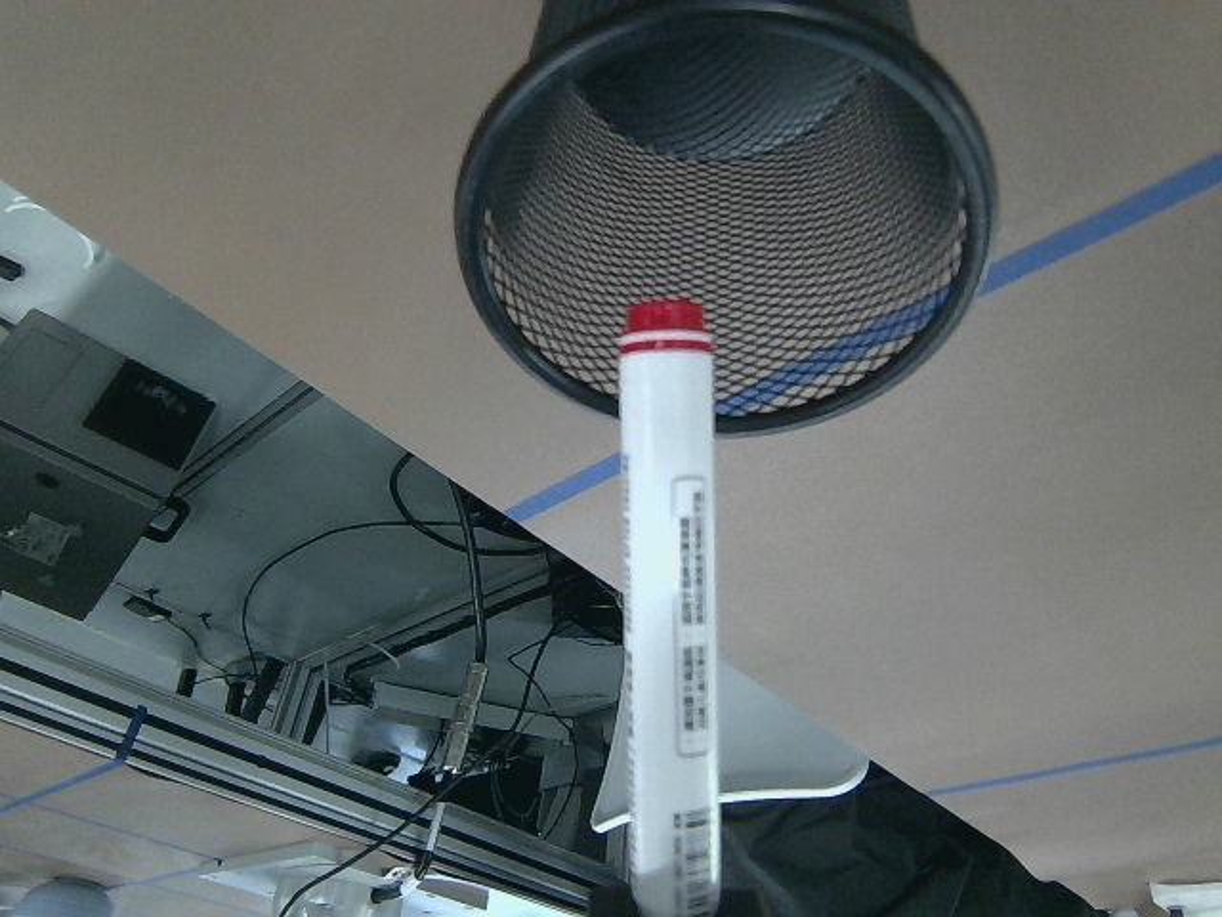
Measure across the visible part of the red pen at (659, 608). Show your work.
Real span ≈ 1.3 cm
Edge pixels: (624, 609), (714, 608)
Apparent span = √((714 − 624)² + (609 − 608)²) = 90 px
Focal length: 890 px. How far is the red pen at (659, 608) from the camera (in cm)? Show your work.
Distance = focal length × real span ÷ apparent span = 890 × 1.3 ÷ 90 = 12.9 cm
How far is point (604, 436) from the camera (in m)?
0.358
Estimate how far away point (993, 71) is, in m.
0.230
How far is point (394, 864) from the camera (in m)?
0.856
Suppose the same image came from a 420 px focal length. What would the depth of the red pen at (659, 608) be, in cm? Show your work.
Distance = focal length × real span ÷ apparent span = 420 × 1.3 ÷ 90 = 6.1 cm
